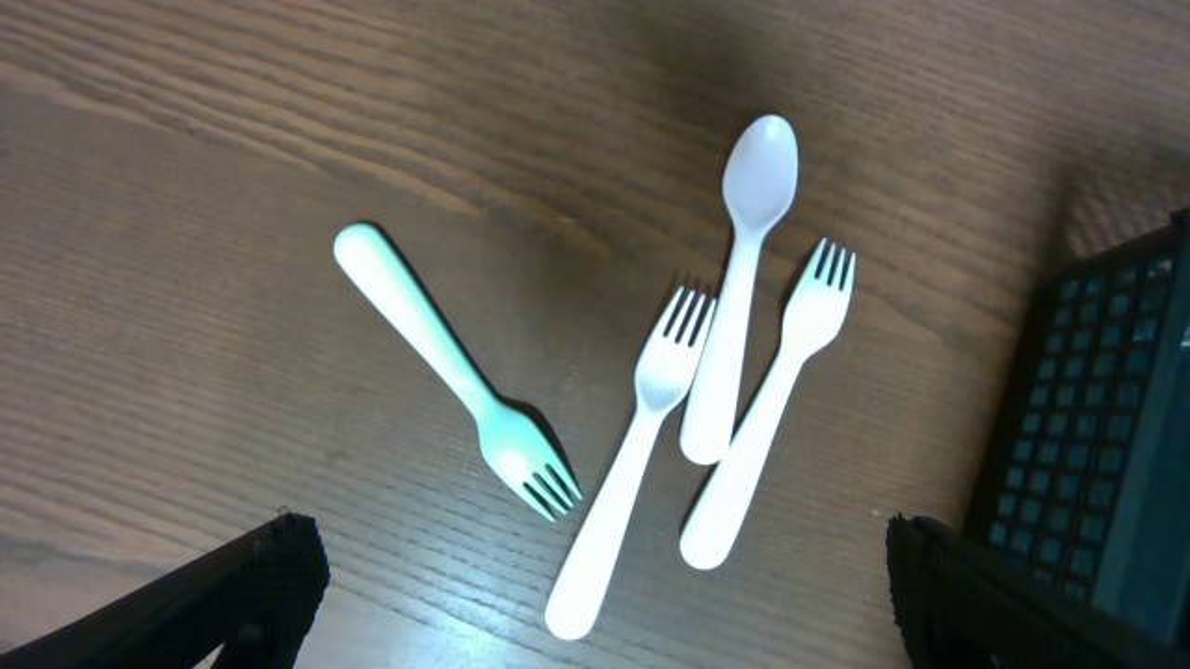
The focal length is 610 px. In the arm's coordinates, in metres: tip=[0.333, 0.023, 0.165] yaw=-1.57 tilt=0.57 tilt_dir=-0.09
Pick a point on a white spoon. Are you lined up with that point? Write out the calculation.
White spoon: pixel (763, 164)
Spot straight below the gripper: (573, 455)
Offset right in the image ≈ 0.083 m
Offset up in the image ≈ 0.130 m
Image right, in the arm's axes = (cos(yaw), sin(yaw)) = (cos(-1.57), sin(-1.57)) = (0.001, -1.000)
Image up, in the arm's axes = (-sin(yaw), cos(yaw)) = (1.000, 0.001)
Move = offset right × image right + offset up × image up = 0.083 × (0.001, -1.000) + 0.130 × (1.000, 0.001) = (0.130, -0.083) m
Goal = tip + move = (0.333, 0.023) + (0.130, -0.083) = (0.463, -0.060) m
Distance to move = √(0.130² + (-0.083)²) = 0.154 m
Lined up (within 0.02 m)? 0.154 ≥ 0.02, so no
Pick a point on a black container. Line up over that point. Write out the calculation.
Black container: pixel (1081, 504)
Spot straight below the gripper: (573, 455)
Offset right in the image ≈ 0.180 m
Offset up in the image ≈ -0.012 m
Image right, in the arm's axes = (cos(yaw), sin(yaw)) = (cos(-1.57), sin(-1.57)) = (0.001, -1.000)
Image up, in the arm's axes = (-sin(yaw), cos(yaw)) = (1.000, 0.001)
Move = offset right × image right + offset up × image up = 0.180 × (0.001, -1.000) + (-0.012) × (1.000, 0.001) = (-0.012, -0.180) m
Goal = tip + move = (0.333, 0.023) + (-0.012, -0.180) = (0.321, -0.157) m
Distance to move = √((-0.012)² + (-0.180)²) = 0.180 m
Already lined up (within 0.02 m)? 0.180 ≥ 0.02, so no
